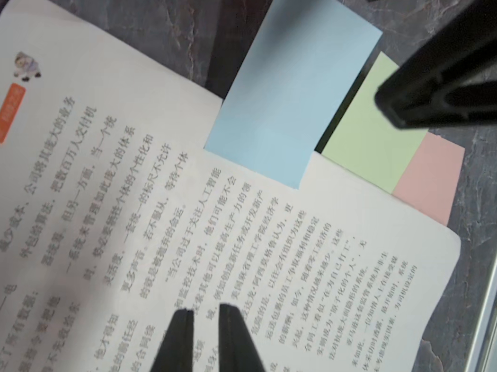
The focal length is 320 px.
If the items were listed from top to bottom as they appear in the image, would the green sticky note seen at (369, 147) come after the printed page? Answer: No
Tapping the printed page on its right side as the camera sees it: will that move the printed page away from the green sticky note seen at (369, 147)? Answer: Yes
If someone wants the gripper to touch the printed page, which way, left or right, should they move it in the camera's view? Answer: Left
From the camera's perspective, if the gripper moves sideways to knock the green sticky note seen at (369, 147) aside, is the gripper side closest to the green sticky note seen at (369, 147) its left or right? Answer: Right
